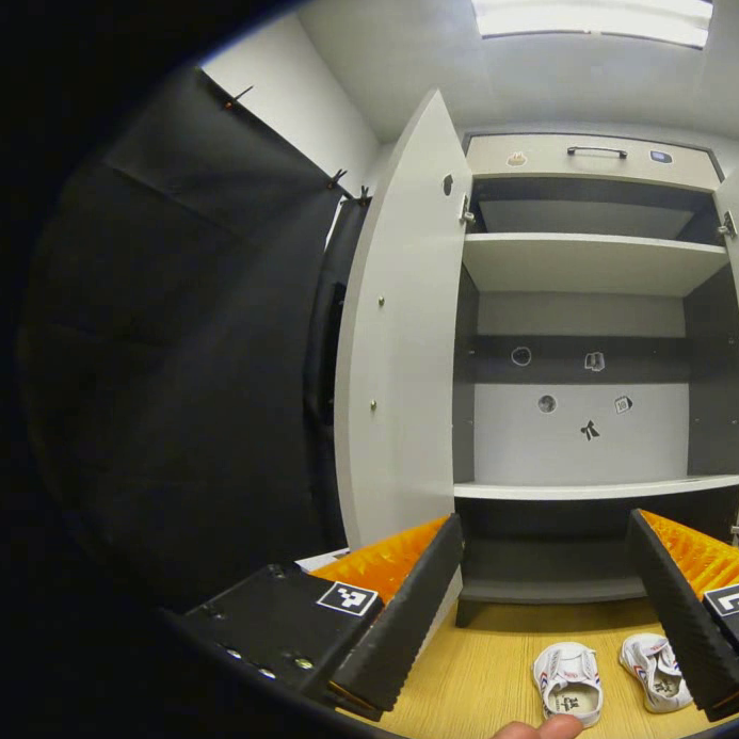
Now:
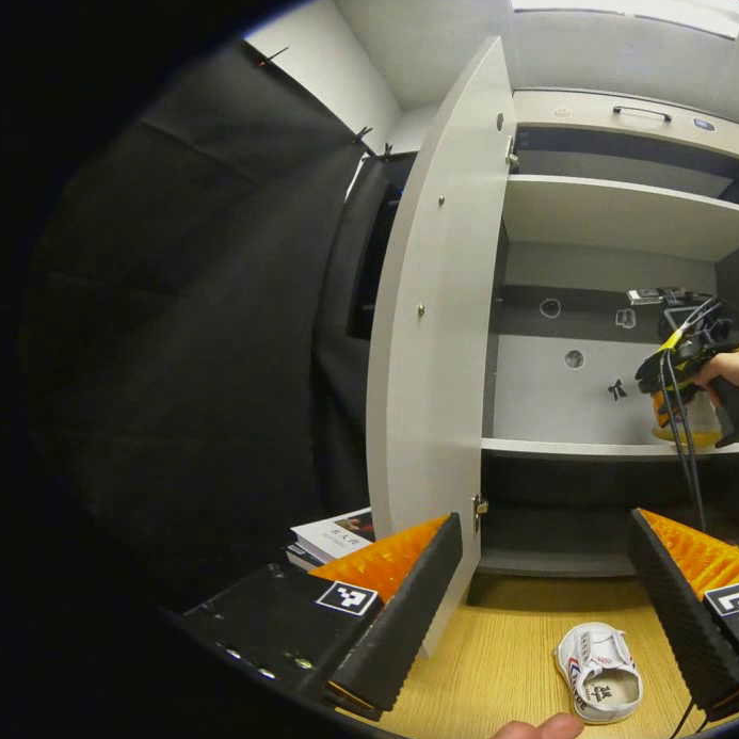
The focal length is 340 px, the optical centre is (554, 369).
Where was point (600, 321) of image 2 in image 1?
[570, 366]
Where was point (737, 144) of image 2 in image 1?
[695, 175]
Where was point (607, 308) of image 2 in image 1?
[576, 353]
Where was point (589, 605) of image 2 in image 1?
[565, 626]
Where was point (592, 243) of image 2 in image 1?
[557, 288]
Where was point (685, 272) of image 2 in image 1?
[652, 310]
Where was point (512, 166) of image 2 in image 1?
[468, 224]
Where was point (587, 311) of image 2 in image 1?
[556, 357]
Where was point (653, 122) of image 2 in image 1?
[608, 160]
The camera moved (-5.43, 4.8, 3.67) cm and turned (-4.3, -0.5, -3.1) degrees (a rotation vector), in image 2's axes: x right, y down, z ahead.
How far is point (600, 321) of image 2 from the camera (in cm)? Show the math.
Match in image 1: (570, 366)
Lens distortion: too large to triangulate
Estimated depth ≈ 68.3 cm
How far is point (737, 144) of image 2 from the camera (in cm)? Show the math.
Match in image 1: (695, 175)
Lens distortion: too large to triangulate
Estimated depth ≈ 45.6 cm
